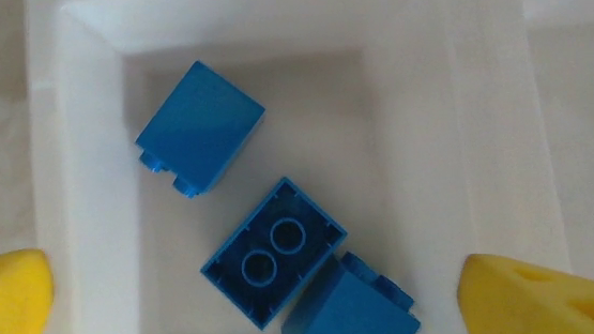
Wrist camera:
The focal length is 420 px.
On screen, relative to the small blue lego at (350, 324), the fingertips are higher.
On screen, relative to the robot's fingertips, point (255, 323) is lower.
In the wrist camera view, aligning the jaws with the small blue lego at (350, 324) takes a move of 3.3 cm right and 5.5 cm down.
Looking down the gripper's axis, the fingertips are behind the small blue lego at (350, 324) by 3.0 cm.
